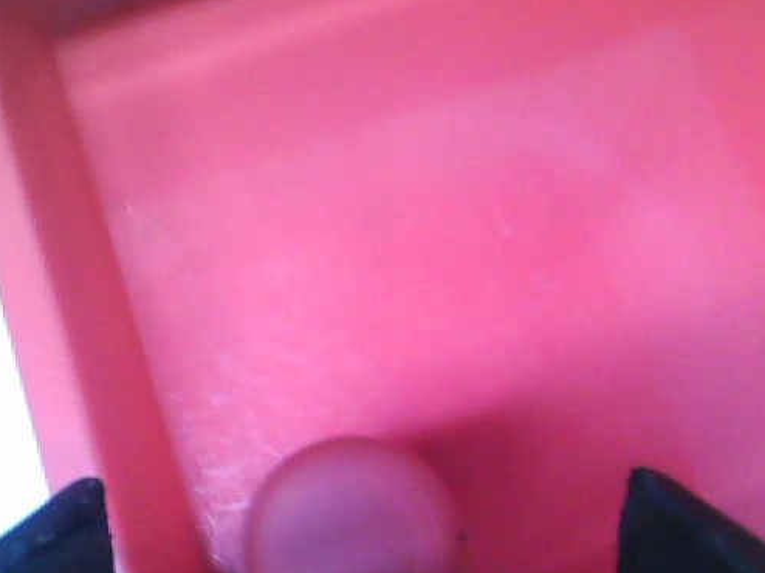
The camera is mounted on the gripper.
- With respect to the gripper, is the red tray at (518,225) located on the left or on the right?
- right
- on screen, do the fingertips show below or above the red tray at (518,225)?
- below
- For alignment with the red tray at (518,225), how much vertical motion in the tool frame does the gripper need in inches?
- up by 0.8 in
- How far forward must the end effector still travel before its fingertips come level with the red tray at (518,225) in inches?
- about 4.6 in
